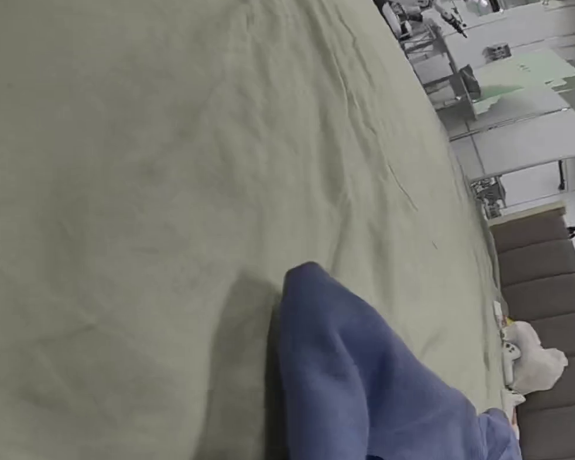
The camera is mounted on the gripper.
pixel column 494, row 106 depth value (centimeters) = 334
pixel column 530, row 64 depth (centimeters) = 317
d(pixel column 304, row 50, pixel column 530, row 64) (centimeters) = 468
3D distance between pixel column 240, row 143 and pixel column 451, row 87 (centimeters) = 473
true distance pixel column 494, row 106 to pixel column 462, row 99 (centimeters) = 40
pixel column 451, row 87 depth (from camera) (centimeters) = 388
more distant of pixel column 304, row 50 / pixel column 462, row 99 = pixel column 462, row 99
